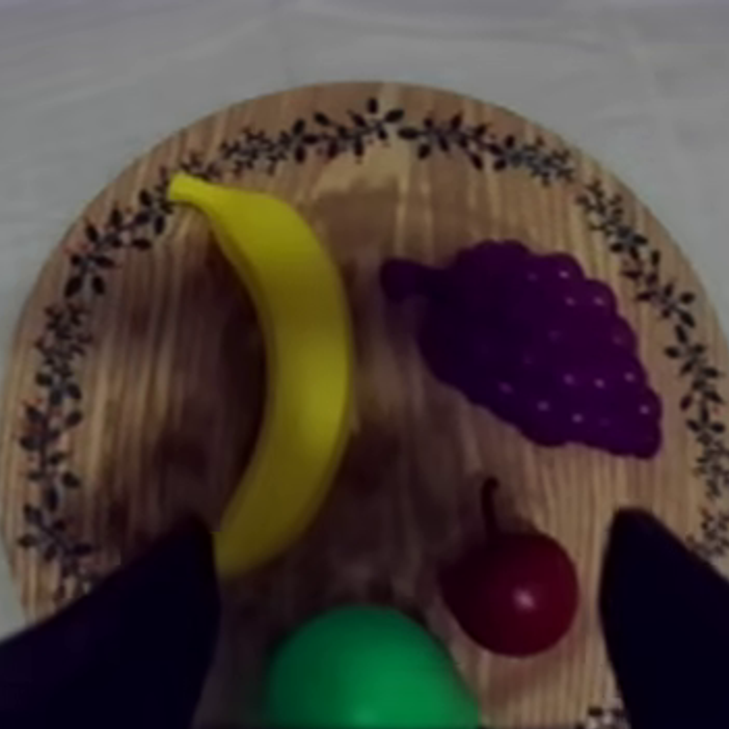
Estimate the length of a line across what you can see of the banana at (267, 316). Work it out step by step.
Real span ≈ 12.7 cm
Endpoints: (251, 191), (296, 539)
Span in pixels = √((296 − 251)² + (539 − 191)²) = 351 px
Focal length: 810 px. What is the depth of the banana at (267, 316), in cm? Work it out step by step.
Depth = focal length × real span / span in pixels = 810 × 12.7 / 351 = 29.3 cm
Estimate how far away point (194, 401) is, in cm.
28.9
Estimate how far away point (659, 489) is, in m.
0.33
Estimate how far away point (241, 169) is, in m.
0.30
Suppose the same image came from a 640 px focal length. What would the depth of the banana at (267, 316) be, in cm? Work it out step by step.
Depth = focal length × real span / span in pixels = 640 × 12.7 / 351 = 23.2 cm
